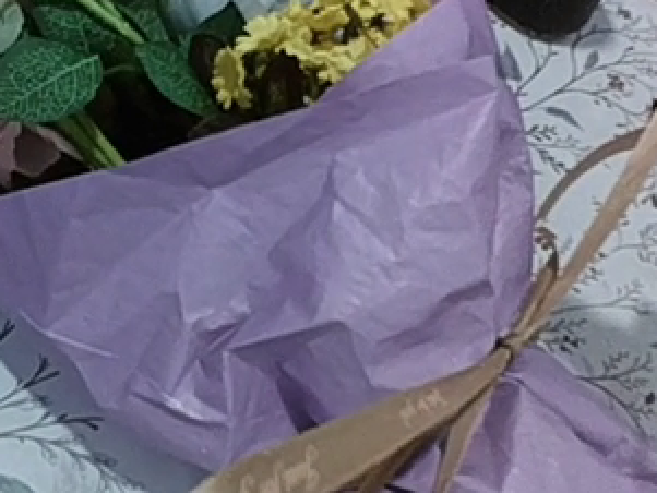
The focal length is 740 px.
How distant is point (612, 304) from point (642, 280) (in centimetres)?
3.2

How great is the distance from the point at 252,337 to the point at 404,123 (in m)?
0.08

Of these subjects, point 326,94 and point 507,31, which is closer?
point 326,94

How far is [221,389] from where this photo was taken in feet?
0.70

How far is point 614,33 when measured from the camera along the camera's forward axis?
0.50 m

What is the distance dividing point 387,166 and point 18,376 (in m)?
0.15

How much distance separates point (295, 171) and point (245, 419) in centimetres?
7.6

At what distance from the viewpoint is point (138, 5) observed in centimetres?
25.6

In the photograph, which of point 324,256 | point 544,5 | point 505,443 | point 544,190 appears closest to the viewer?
point 324,256

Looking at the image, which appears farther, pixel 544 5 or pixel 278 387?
pixel 544 5

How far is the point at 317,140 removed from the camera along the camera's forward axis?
0.709 feet

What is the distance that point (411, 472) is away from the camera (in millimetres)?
235

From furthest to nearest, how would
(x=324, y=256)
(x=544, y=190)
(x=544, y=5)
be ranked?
(x=544, y=5) > (x=544, y=190) > (x=324, y=256)

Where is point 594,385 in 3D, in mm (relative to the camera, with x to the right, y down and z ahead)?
(131, 68, 347)

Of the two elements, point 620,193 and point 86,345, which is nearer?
point 86,345

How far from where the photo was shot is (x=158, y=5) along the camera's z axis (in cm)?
26.8

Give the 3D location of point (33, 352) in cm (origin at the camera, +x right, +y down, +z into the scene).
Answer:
(-11.0, 4.1, 26.3)

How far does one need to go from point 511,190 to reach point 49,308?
0.15m

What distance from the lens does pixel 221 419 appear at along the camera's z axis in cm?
21.5

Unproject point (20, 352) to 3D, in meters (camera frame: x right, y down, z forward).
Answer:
(-0.114, 0.041, 0.261)

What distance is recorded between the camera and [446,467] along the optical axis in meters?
0.23

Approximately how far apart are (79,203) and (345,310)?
0.08 metres

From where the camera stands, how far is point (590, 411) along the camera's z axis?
26.0cm
